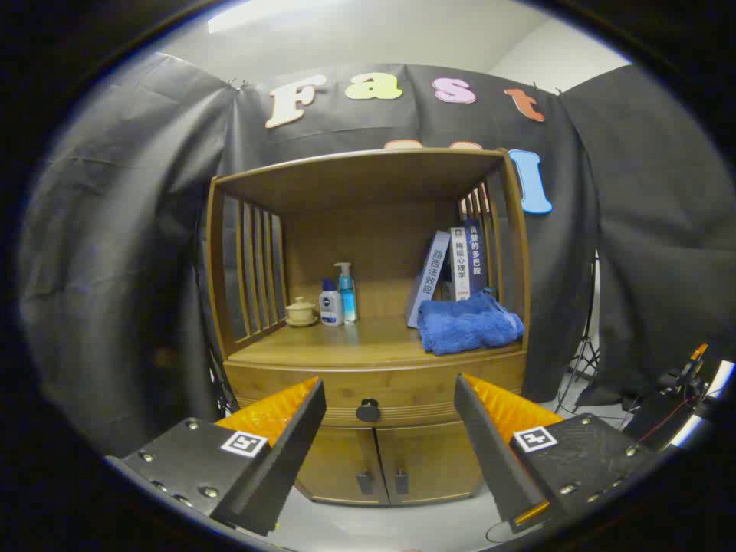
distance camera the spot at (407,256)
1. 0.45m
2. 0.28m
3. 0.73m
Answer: 3
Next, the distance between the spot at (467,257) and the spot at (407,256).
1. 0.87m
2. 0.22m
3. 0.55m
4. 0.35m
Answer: 2
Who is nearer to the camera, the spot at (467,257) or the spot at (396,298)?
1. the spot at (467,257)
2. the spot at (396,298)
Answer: 1
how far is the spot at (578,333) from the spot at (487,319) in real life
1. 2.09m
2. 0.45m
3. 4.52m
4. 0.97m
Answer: 4
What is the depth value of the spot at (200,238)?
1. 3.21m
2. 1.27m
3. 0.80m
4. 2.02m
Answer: 3
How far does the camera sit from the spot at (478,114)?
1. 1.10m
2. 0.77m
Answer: 2
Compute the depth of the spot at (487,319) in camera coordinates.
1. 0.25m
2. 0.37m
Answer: 2
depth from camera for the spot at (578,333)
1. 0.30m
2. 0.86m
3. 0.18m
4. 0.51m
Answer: 2
